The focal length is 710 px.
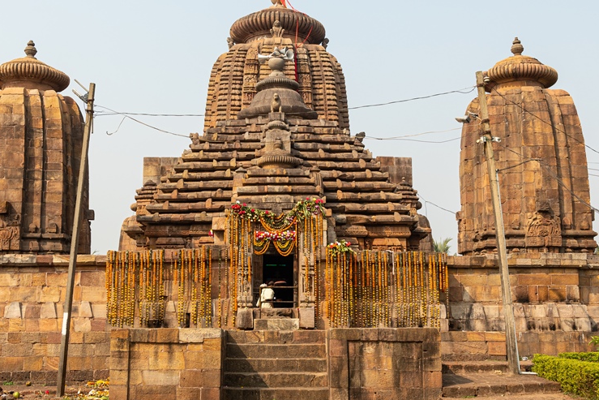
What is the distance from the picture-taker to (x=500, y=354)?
55.3ft

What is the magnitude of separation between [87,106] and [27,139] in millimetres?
7432

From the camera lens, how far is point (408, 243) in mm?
21840

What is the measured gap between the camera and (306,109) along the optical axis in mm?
26314

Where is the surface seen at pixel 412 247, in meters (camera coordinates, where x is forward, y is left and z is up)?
(22.00, -3.46, -1.44)

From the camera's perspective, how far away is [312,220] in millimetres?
17304

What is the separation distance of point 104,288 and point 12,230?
608 centimetres

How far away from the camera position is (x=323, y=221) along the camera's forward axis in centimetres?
1736

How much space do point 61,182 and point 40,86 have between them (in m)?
3.75

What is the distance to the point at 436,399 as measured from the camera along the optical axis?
486 inches

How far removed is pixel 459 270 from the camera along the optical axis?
17.6m

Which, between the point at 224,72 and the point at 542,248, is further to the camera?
the point at 224,72

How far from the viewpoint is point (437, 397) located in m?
12.3

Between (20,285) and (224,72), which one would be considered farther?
(224,72)

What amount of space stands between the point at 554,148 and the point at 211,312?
41.6ft

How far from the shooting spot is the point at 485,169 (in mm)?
23145

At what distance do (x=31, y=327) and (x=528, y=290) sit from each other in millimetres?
12190

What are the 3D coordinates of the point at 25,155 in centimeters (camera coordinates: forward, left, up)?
(2227, 868, 141)

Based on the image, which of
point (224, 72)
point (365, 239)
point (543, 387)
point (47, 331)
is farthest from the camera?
point (224, 72)

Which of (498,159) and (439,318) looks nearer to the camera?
(439,318)

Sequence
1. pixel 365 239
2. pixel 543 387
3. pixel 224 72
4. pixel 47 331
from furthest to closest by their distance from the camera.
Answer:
pixel 224 72
pixel 365 239
pixel 47 331
pixel 543 387

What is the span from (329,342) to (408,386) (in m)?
1.53

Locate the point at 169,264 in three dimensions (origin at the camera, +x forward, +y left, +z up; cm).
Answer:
(1700, 311, -154)
